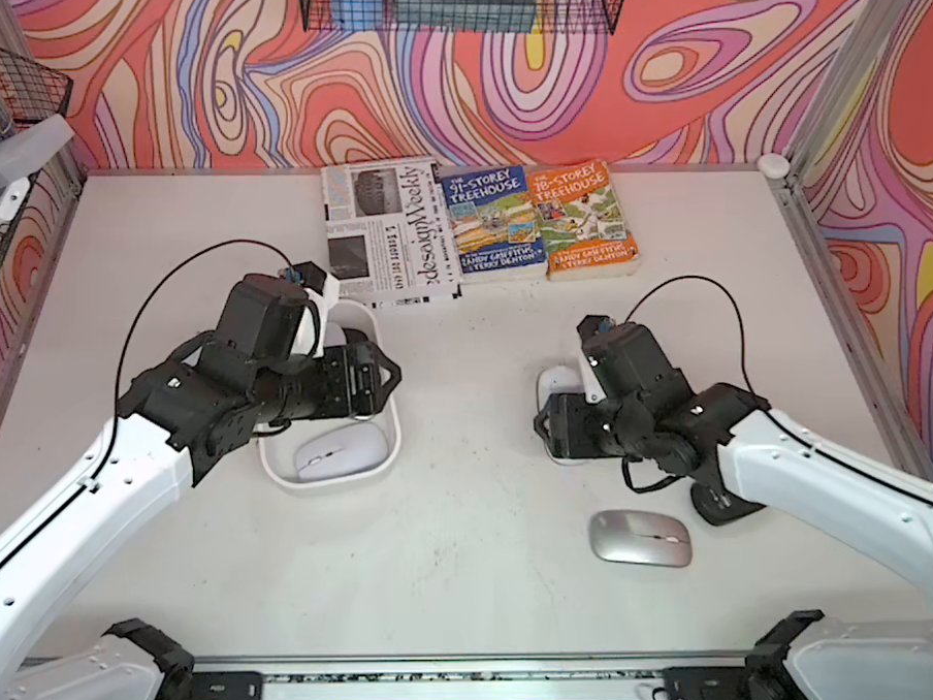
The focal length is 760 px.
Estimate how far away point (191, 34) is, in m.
1.079
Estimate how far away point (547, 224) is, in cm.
112.7
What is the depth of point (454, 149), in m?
1.237
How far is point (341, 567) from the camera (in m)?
0.841
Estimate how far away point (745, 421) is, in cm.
60.0
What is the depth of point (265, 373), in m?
0.636
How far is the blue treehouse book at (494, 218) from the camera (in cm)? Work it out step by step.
Endpoints: (450, 227), (537, 210)
Actual span: about 13.4 cm
Span in pixels = sqrt((537 - 450)^2 + (227 - 210)^2) = 89 px
Depth = focal length * actual span / span in pixels = 760 * 13.4 / 89 = 114.4 cm
